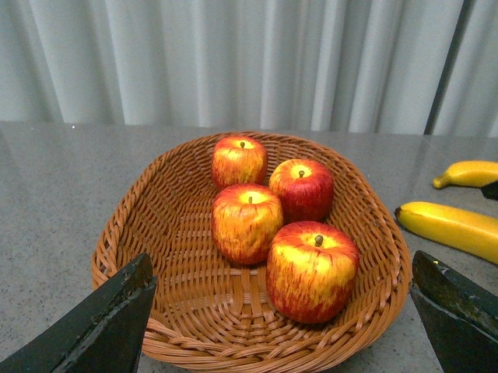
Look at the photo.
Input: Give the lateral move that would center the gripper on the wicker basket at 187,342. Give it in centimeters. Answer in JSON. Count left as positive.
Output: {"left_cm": 4.3}
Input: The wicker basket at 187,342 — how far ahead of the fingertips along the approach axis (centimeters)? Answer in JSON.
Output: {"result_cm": 2.4}
